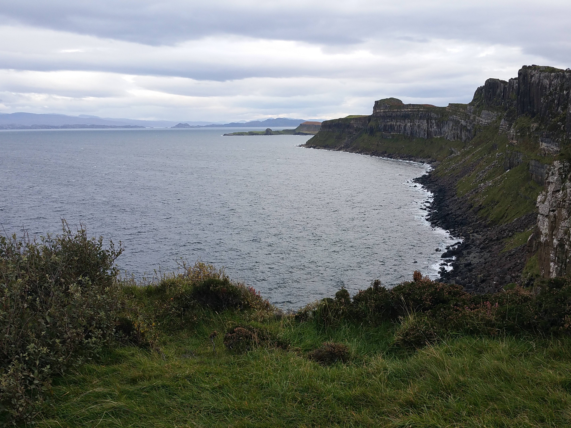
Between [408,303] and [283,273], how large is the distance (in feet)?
119

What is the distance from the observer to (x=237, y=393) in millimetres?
8006

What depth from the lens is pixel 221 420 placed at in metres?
7.29

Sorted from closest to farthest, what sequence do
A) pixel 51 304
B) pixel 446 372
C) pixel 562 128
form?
pixel 446 372
pixel 51 304
pixel 562 128

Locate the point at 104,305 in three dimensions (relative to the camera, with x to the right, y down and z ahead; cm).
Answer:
(-421, 213, 1043)

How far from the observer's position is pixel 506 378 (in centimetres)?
779

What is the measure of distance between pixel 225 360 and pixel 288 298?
105 ft

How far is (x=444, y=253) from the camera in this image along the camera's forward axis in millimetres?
54759

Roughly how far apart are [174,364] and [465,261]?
47.8m

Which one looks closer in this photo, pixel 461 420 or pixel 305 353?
pixel 461 420

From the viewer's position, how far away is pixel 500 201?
2716 inches

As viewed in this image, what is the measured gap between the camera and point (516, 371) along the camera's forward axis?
7.85 meters

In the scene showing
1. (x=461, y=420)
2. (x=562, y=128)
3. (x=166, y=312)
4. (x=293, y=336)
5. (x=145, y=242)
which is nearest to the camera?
(x=461, y=420)

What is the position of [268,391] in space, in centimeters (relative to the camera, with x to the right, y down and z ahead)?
(-31, 320, 802)

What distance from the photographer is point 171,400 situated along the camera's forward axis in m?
7.93

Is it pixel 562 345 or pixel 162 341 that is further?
pixel 162 341

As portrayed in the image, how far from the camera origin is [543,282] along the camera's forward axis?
35.7 ft

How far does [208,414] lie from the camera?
7493 millimetres

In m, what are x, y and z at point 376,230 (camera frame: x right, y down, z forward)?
(13.51, 2.40, 66.17)

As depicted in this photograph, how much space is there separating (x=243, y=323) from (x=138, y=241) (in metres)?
50.0

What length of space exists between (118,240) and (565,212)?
51.0 metres

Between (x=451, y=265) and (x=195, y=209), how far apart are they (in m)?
46.2

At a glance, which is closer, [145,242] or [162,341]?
[162,341]
